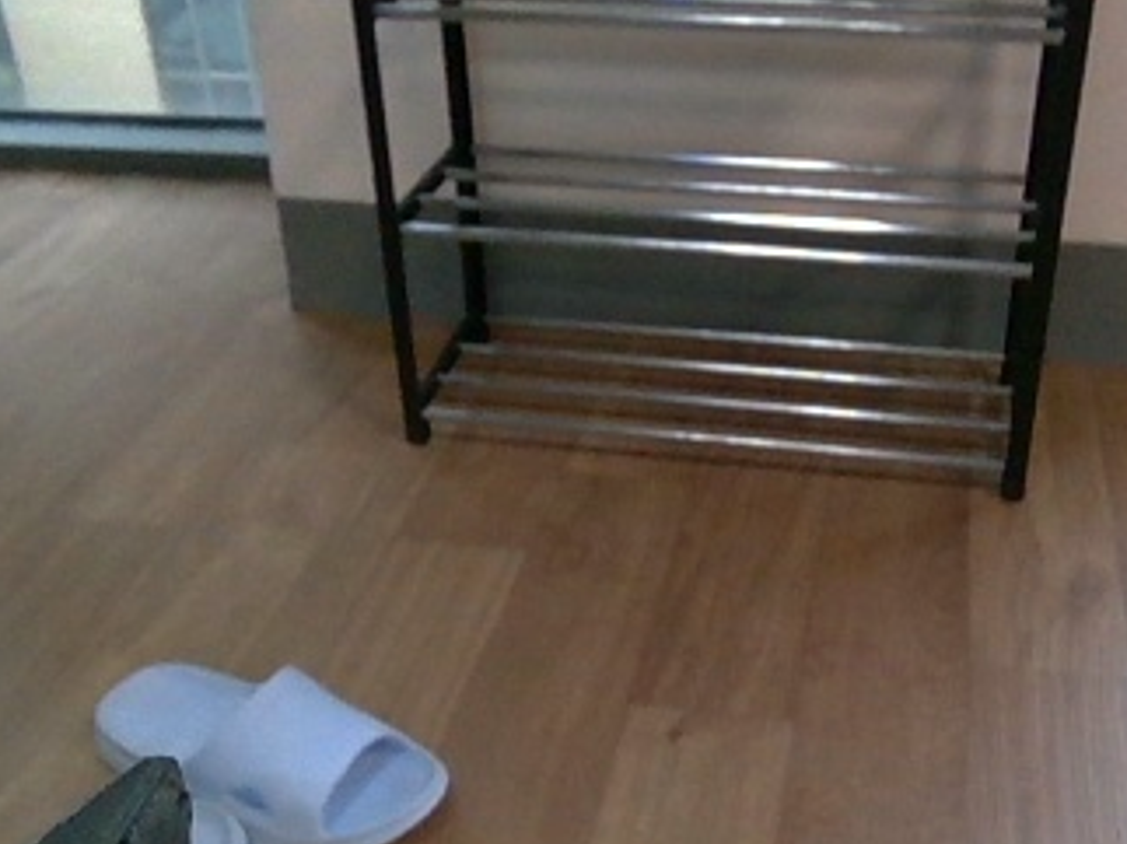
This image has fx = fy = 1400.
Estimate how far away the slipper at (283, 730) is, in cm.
77.0
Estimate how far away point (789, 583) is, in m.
0.958
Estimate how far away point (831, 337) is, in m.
1.267
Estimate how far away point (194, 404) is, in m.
1.177
